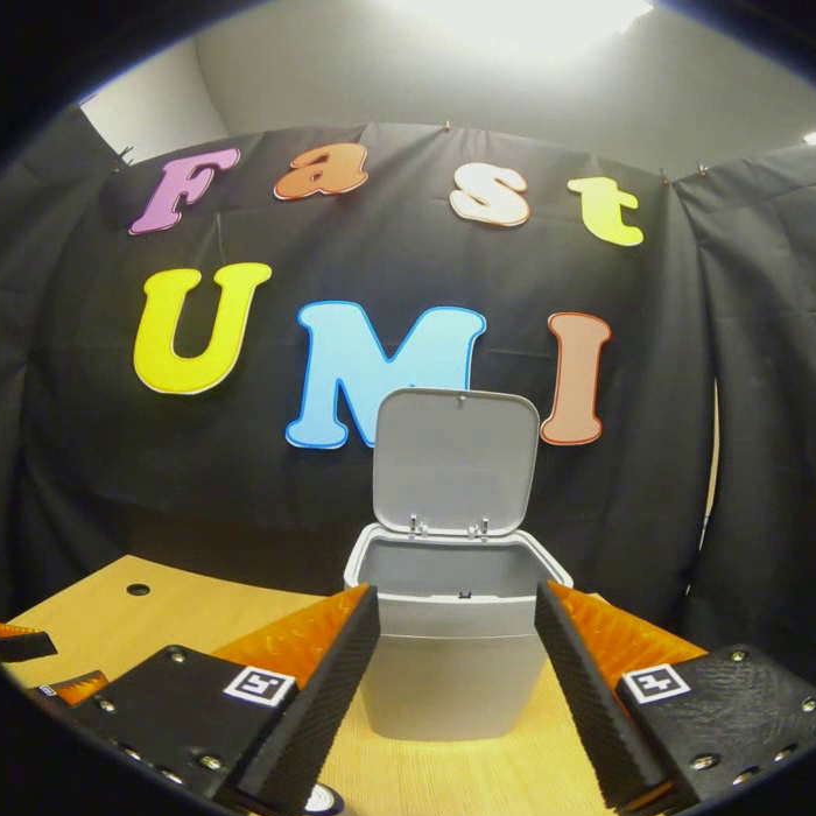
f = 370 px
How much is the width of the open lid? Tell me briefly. The open lid: about 7.4 inches.
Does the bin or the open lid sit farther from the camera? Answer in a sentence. The open lid, it's more distant.
